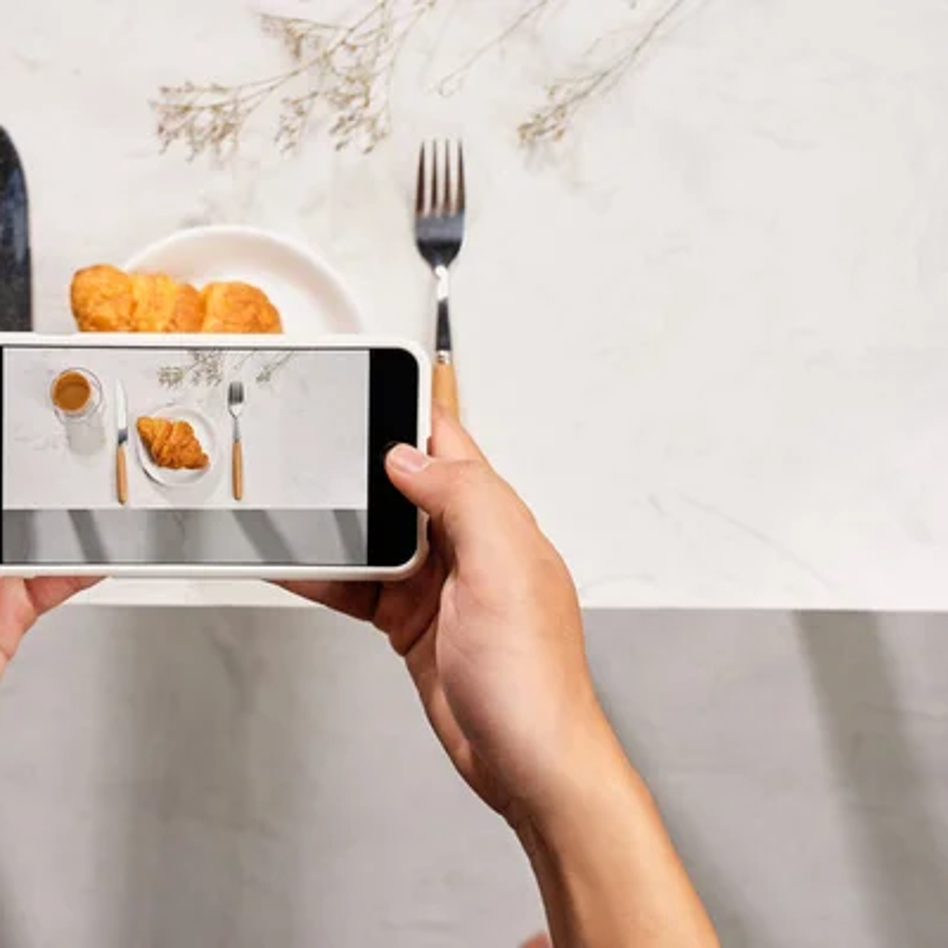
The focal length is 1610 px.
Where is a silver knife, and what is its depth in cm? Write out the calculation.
Location: (13, 238)
Edges: (3, 129), (17, 330)
Apparent size = √((17 - 3)² + (330 - 129)²) = 201 px
Physical size ≈ 10.8 cm
Depth = focal length × physical size / apparent size = 1610 × 10.8 / 201 = 86.5 cm
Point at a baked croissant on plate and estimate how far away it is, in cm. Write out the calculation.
Location: (167, 304)
Edges: (69, 295), (280, 316)
Apparent size = √((280 - 69)² + (316 - 295)²) = 212 px
Physical size ≈ 10.7 cm
Depth = focal length × physical size / apparent size = 1610 × 10.7 / 212 = 81.3 cm
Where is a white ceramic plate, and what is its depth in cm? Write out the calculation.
Location: (259, 268)
Edges: (145, 247), (359, 309)
Apparent size = √((359 - 145)² + (309 - 247)²) = 223 px
Physical size ≈ 11.7 cm
Depth = focal length × physical size / apparent size = 1610 × 11.7 / 223 = 84.5 cm
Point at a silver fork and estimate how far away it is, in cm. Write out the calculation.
Location: (442, 250)
Edges: (439, 143), (449, 411)
Apparent size = √((449 - 439)² + (411 - 143)²) = 268 px
Physical size ≈ 14.4 cm
Depth = focal length × physical size / apparent size = 1610 × 14.4 / 268 = 86.5 cm
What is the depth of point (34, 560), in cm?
71.8
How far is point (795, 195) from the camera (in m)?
0.874
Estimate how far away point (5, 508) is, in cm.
71.5
